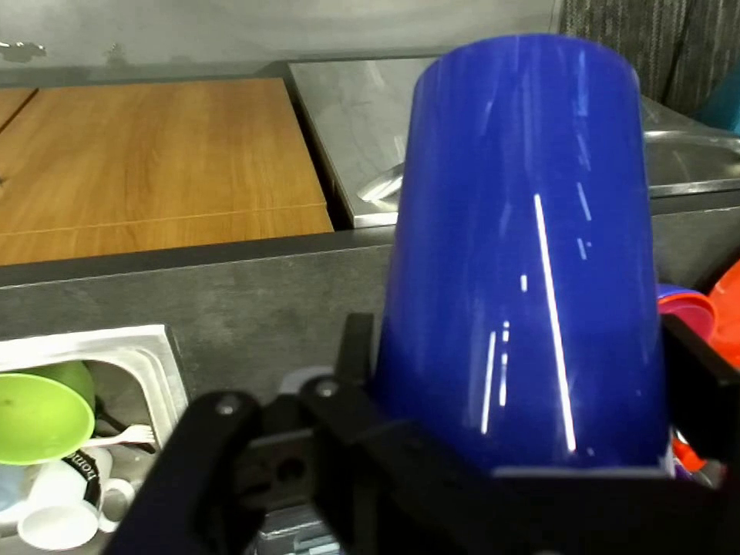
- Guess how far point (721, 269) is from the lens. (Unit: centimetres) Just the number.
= 66.1
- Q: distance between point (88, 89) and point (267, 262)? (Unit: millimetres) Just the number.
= 753
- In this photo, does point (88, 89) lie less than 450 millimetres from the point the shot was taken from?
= no
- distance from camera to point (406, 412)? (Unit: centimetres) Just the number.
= 12.8
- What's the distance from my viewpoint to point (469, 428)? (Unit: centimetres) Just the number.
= 11.9
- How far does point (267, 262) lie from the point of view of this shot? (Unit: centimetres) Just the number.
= 54.2
